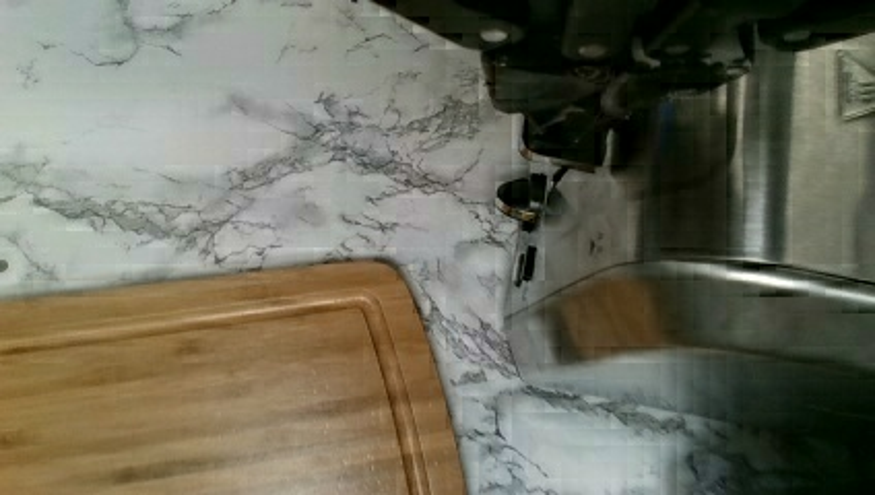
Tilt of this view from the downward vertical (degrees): 15
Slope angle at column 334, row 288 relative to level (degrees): 3
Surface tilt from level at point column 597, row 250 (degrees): 82
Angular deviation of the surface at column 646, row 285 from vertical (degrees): 24
